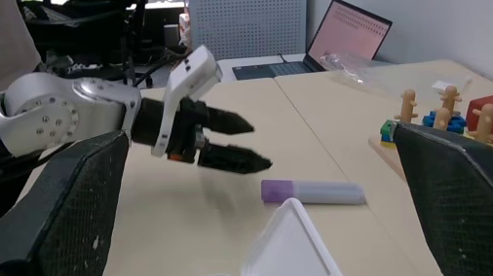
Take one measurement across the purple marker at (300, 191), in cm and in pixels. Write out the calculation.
Actual size ≈ 11.4 cm
Edge pixels: (261, 190), (363, 194)
Size in pixels = √((363 − 261)² + (194 − 190)²) = 102 px
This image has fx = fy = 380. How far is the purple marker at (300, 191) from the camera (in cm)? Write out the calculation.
Depth = focal length × actual size / size in pixels = 380 × 11.4 / 102 = 42.5 cm
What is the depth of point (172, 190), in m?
0.452
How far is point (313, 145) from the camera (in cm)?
54.9
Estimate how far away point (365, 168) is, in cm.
49.2
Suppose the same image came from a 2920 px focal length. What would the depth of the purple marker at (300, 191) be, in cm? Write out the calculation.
Depth = focal length × actual size / size in pixels = 2920 × 11.4 / 102 = 326.4 cm
